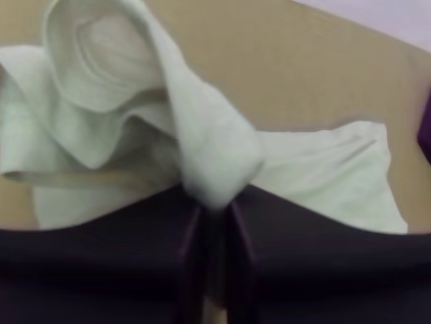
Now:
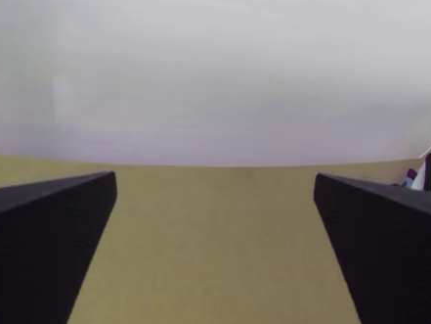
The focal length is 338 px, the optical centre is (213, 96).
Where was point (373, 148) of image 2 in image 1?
[410, 38]
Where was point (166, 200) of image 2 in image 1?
[203, 19]
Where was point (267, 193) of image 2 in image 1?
[320, 41]
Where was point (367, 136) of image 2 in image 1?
[411, 21]
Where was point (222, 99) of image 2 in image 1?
out of view
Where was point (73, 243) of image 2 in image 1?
on the gripper
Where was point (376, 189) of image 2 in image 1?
on the gripper
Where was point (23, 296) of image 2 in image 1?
on the gripper
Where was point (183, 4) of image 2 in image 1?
out of view
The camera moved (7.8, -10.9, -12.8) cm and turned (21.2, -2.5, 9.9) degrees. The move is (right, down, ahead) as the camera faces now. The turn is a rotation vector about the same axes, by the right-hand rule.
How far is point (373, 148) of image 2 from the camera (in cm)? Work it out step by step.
In image 1: (410, 38)
Lens distortion: too large to triangulate
Estimated depth ≈ 91.4 cm
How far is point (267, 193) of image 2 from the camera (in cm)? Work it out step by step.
In image 1: (320, 41)
Lens distortion: too large to triangulate
Estimated depth ≈ 59.2 cm
